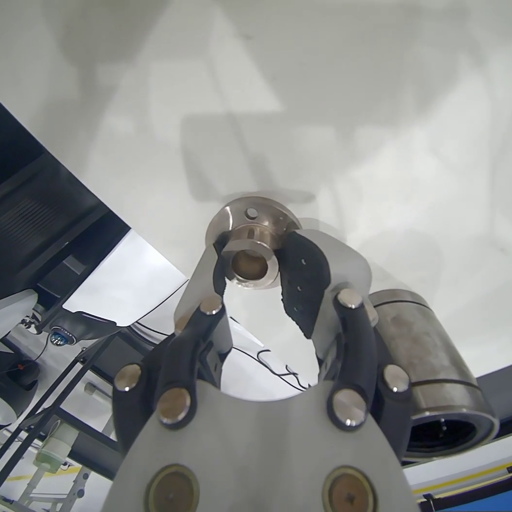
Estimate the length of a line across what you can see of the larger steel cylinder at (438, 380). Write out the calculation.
Real size ≈ 7.8 cm
Endpoints: (420, 296), (455, 454)
Size in pixels = √((455 − 420)² + (454 − 296)²) = 162 px
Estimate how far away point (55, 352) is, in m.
1.197
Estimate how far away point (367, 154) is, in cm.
10.4
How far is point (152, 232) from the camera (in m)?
0.142
